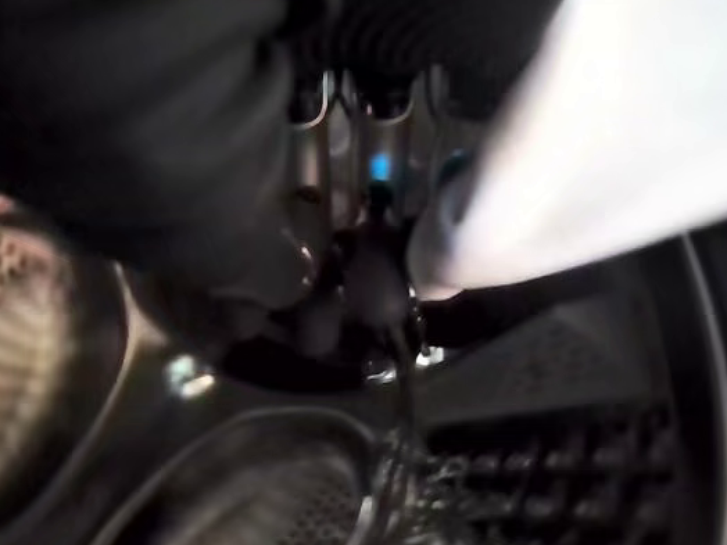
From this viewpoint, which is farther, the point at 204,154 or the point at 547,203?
the point at 547,203

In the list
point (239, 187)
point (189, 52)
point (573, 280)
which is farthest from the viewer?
point (573, 280)

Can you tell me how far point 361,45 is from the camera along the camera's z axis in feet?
0.230

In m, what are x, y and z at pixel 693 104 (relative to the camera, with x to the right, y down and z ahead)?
(0.050, -0.025, 0.076)

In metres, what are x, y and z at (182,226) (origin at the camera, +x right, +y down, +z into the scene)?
(-0.031, -0.008, 0.072)

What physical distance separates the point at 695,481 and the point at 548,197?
0.317 ft

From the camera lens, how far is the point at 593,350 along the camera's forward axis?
0.135 metres

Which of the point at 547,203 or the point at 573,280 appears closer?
the point at 547,203

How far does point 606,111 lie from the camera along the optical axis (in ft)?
0.259

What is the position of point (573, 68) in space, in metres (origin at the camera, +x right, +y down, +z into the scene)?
(0.032, -0.031, 0.075)

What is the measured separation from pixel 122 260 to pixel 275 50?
4.5cm

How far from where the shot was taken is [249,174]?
0.070 metres

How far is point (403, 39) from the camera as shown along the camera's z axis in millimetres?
69

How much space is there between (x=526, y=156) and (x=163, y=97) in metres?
0.059

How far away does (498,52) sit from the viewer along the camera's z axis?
2.77 inches

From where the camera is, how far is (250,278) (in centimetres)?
9.2

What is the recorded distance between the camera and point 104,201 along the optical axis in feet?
0.206

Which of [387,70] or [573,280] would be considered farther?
[573,280]

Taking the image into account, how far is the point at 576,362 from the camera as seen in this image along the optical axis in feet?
0.442

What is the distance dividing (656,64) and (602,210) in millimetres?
22

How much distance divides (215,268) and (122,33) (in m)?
0.047

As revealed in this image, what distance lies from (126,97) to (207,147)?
1.3 centimetres

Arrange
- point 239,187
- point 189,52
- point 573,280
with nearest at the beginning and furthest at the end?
point 189,52, point 239,187, point 573,280
